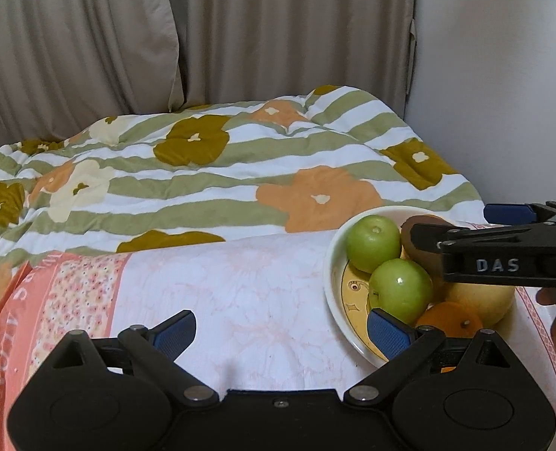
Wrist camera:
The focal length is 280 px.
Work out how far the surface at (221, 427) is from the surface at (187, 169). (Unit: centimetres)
They're about 77.5 centimetres apart.
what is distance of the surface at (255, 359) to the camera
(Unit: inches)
It's about 8.1 inches away.
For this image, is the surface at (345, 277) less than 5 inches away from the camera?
no
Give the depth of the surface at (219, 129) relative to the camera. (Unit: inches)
The surface at (219, 129) sits about 31.9 inches away.
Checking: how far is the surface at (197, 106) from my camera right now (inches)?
It's 43.0 inches away.
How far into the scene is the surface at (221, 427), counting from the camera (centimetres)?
Depth: 4.7 centimetres.
